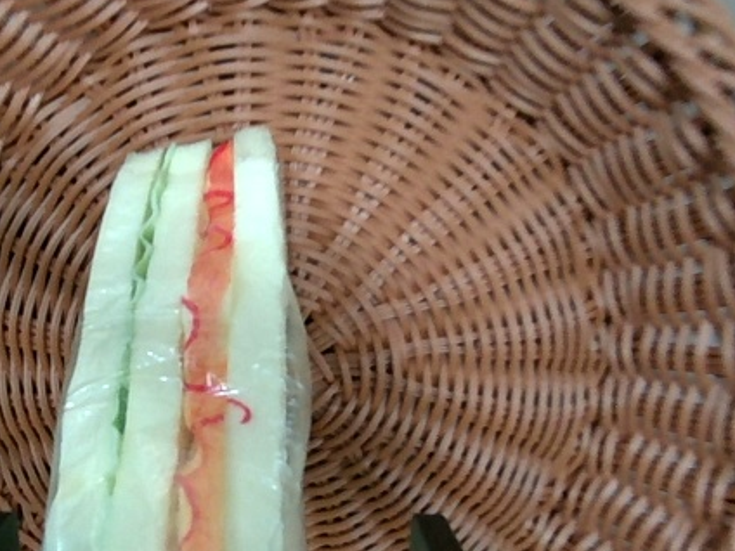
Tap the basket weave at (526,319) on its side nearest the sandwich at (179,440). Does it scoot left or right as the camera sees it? right
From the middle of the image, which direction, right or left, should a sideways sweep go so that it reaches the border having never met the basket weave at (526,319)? left
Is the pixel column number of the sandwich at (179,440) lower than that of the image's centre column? yes
